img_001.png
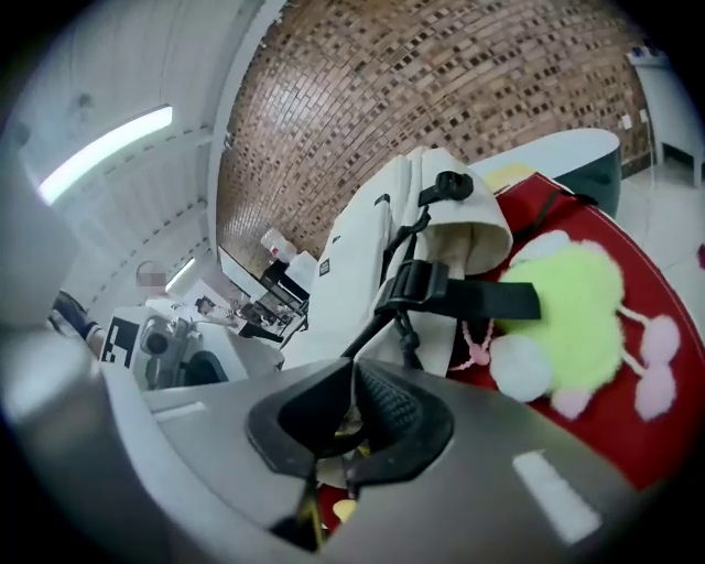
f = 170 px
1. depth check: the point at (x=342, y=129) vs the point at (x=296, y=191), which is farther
point at (x=296, y=191)
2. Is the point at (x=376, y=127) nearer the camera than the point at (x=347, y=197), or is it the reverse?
point at (x=376, y=127)
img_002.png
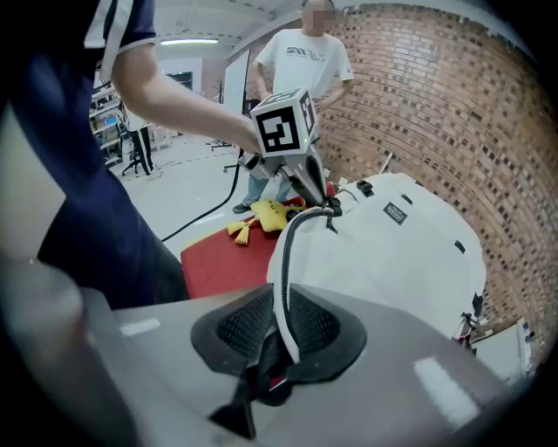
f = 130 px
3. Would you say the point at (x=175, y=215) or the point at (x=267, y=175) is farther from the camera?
point at (x=175, y=215)
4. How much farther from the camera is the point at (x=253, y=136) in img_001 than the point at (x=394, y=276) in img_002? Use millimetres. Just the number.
997
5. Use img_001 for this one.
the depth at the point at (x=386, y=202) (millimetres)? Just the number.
200
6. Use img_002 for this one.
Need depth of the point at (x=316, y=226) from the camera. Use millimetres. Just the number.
212
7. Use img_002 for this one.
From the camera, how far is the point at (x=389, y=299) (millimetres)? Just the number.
122
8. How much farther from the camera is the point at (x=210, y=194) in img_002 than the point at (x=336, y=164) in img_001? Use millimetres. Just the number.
359
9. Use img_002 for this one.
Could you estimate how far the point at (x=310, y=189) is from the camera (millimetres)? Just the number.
225
